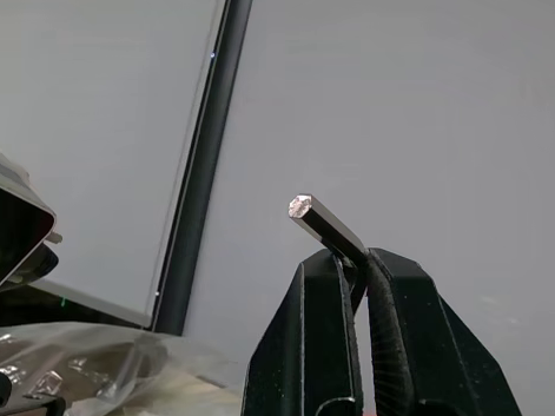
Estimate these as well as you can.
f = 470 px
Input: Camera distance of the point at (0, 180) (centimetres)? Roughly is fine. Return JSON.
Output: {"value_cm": 11}
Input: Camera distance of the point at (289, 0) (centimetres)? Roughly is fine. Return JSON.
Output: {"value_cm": 83}
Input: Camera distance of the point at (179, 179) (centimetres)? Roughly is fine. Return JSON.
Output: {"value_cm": 89}
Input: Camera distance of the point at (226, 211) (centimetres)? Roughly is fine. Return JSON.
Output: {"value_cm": 87}
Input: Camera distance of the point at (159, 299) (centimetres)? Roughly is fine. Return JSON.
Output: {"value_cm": 90}
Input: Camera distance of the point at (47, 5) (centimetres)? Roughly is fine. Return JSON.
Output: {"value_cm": 84}
